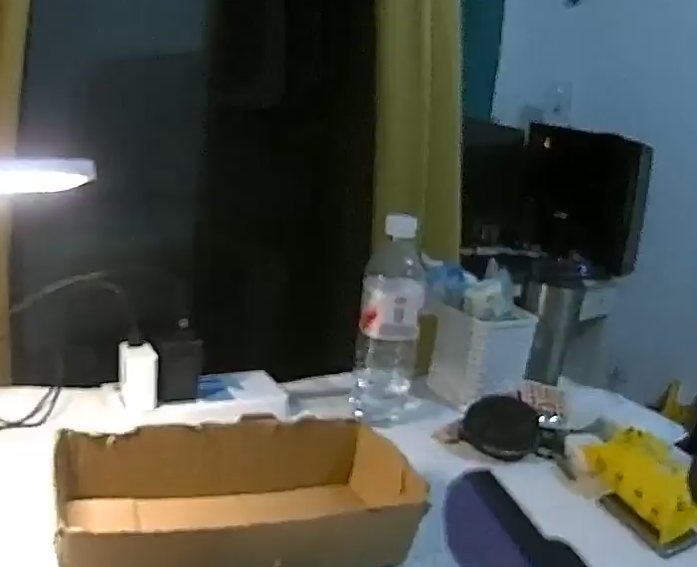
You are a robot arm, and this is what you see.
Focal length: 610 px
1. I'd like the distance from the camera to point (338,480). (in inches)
20.8 in, roughly.
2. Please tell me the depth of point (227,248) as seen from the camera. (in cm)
117.1 cm from the camera.
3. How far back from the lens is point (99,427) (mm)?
Somewhere near 552 mm.
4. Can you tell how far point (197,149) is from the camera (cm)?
106.5 cm.
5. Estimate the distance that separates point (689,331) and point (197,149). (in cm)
About 196.7 cm apart.
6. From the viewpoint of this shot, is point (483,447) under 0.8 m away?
Yes
